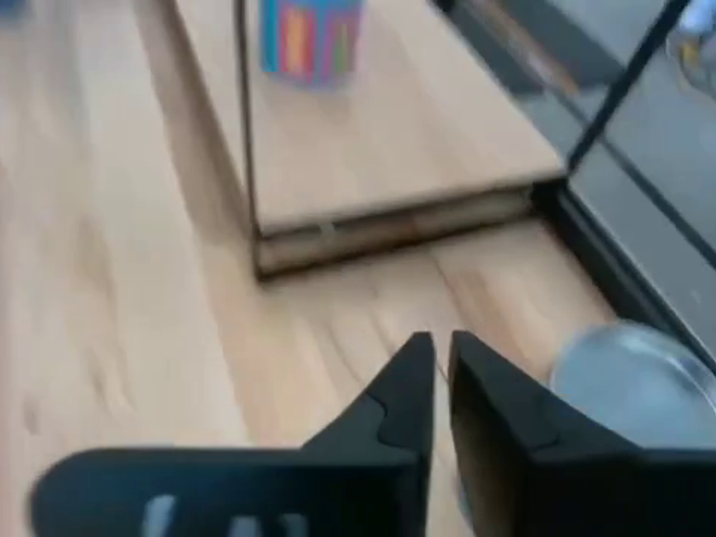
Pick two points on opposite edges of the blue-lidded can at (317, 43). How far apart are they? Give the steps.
Actual span ~ 5.7 cm
Edges: (261, 43), (355, 43)
Span in pixels = 355 - 261 = 94 px
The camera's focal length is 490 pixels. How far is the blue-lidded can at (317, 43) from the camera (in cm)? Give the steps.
Distance = focal length * actual span / span in pixels = 490 * 5.7 / 94 = 29.7 cm
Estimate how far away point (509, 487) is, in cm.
6.5
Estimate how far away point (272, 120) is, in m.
0.280
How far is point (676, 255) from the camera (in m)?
1.573
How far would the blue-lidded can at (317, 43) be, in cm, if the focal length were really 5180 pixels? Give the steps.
Distance = focal length * actual span / span in pixels = 5180 * 5.7 / 94 = 314.1 cm
